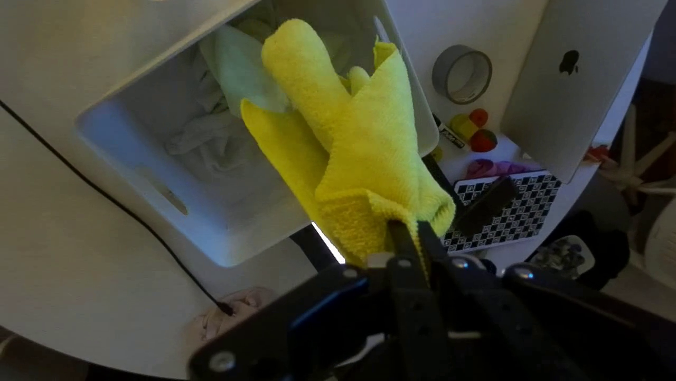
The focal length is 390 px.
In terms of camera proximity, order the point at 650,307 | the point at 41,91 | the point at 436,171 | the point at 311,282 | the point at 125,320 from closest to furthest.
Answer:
the point at 311,282 → the point at 41,91 → the point at 436,171 → the point at 125,320 → the point at 650,307

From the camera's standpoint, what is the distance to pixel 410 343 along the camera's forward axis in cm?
8.3

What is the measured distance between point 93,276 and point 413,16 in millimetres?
743

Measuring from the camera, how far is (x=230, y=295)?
0.84 meters

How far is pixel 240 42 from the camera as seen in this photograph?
493 millimetres

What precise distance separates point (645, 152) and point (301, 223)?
2.07 m

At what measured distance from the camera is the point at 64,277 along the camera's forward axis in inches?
28.60

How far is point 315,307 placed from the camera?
103mm

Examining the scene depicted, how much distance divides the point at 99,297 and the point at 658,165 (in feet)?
7.48

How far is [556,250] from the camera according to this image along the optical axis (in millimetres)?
1425

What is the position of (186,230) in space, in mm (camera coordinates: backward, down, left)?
(-547, 54, 217)

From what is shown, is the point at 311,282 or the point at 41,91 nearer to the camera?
the point at 311,282

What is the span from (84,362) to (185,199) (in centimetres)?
74.8

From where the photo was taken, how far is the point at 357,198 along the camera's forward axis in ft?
0.57

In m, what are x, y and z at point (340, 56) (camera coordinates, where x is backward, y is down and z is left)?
(-0.613, -0.214, -0.002)

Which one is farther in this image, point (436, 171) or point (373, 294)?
point (436, 171)

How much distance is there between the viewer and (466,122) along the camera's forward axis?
2.366 ft

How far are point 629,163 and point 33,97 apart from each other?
2158mm

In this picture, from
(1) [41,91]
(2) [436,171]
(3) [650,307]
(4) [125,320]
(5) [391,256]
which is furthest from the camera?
(3) [650,307]

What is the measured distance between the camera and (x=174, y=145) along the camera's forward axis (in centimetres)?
61.0

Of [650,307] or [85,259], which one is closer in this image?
[85,259]

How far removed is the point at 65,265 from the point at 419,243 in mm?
785

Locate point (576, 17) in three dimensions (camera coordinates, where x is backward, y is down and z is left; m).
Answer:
(-0.581, -0.263, -0.355)
